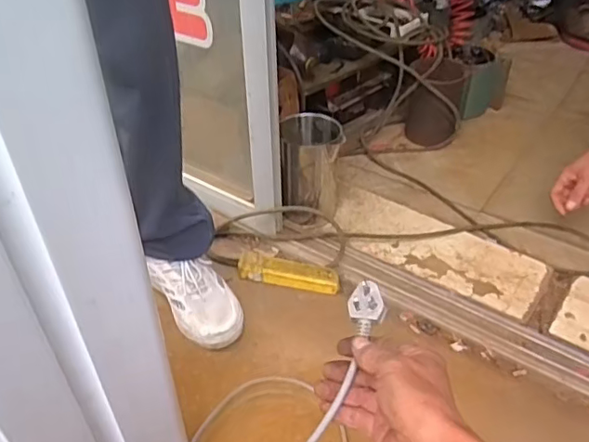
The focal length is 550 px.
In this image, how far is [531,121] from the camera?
1.512 meters

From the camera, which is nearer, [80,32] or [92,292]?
[80,32]

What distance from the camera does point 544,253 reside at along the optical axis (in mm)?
1127

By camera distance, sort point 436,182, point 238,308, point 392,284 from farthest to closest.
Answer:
point 436,182 > point 392,284 > point 238,308

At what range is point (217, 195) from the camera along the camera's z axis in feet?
3.702

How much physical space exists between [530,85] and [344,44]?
70.2 centimetres

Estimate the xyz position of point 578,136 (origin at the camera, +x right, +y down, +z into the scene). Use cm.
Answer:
(72.4, -21.7, 140.2)

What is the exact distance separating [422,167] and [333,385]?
3.189 feet

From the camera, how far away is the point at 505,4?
6.594ft

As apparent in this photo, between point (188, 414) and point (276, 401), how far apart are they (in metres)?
0.124

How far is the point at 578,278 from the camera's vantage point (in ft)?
3.414

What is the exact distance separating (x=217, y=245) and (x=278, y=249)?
0.121 m

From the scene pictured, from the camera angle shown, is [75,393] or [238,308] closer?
[75,393]

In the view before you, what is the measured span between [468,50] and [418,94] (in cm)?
25.3

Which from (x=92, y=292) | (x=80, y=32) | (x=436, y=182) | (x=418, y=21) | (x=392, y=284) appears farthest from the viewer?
(x=418, y=21)

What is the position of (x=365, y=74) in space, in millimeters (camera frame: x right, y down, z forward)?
(199, -410, 1540)

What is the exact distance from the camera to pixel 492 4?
2.047m

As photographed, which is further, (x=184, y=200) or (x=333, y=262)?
(x=333, y=262)

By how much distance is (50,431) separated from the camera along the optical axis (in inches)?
12.79

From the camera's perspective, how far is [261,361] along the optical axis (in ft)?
2.685

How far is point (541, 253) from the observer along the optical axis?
1.129 m

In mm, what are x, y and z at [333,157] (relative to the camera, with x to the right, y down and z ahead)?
(76, -125, 1079)

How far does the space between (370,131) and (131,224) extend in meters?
1.127
